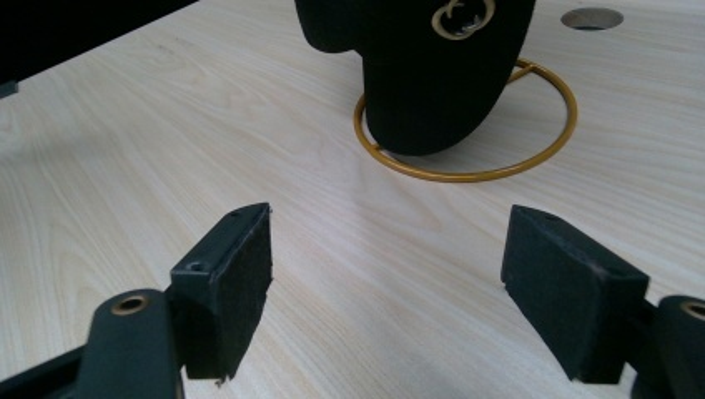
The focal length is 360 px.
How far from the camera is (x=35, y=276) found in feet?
0.778

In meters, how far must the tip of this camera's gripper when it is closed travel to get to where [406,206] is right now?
0.110

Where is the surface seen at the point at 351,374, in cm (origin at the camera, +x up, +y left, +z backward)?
(-7.8, 0.0, -16.1)

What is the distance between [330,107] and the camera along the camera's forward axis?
12.17 inches

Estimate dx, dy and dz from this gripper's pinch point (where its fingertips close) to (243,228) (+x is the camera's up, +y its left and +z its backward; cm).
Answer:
(0.0, 3.4, 3.0)

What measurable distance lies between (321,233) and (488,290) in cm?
9.7

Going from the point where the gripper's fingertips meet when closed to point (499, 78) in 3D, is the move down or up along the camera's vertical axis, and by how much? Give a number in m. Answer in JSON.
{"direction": "up", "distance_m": 0.060}

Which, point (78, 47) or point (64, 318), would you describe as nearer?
point (64, 318)

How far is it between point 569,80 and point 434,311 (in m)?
0.218

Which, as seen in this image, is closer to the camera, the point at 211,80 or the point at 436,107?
the point at 436,107

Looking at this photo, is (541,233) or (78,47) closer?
(541,233)

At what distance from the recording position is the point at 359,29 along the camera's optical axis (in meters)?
0.158

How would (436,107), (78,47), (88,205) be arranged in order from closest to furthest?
(436,107) < (88,205) < (78,47)

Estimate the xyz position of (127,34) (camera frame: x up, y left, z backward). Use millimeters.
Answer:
(253, 344, -549)

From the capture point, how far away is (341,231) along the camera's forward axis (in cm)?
21.7

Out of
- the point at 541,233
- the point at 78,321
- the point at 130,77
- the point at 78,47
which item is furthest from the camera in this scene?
the point at 78,47

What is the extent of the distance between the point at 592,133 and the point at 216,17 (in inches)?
20.07

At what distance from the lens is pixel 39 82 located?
476 mm

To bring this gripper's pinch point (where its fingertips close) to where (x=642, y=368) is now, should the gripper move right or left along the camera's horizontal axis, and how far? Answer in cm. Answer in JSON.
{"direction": "right", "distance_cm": 4.3}

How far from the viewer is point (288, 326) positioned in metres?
0.182

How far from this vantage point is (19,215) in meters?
0.286

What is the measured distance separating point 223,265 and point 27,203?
332mm

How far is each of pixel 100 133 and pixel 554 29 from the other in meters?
0.444

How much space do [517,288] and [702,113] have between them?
0.235 metres

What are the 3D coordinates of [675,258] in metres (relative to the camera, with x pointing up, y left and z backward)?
(-0.028, -0.153, -0.169)

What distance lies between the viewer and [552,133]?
0.239 meters

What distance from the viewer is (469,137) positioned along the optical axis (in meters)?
0.252
